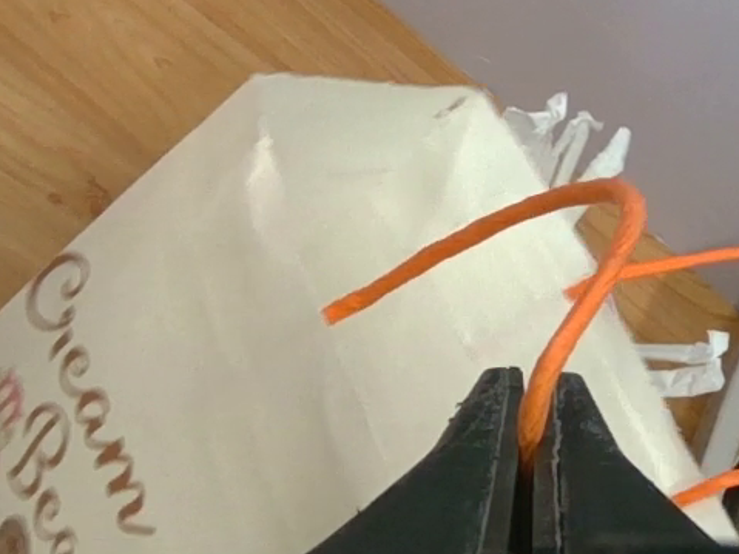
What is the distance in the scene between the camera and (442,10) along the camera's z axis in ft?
2.123

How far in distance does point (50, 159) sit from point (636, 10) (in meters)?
0.332

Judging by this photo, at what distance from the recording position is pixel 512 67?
64.8 centimetres

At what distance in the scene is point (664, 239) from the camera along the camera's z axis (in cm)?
68.2

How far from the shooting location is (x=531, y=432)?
113 millimetres

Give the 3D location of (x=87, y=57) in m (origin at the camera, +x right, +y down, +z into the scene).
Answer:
(-0.152, -0.121, 0.577)

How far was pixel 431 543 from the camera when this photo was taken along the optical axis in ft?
0.268

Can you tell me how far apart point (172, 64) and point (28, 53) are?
75 mm

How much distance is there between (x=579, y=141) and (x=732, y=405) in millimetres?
193

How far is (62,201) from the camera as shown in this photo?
539 millimetres

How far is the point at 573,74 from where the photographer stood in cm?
62.3

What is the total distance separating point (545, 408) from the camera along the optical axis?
12.0 centimetres

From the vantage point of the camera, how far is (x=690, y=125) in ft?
1.969

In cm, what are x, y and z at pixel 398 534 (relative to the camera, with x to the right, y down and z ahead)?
(0.3, 2.2, 8.5)

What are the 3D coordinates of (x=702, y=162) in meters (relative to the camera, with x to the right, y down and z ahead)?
(0.214, -0.073, 0.615)
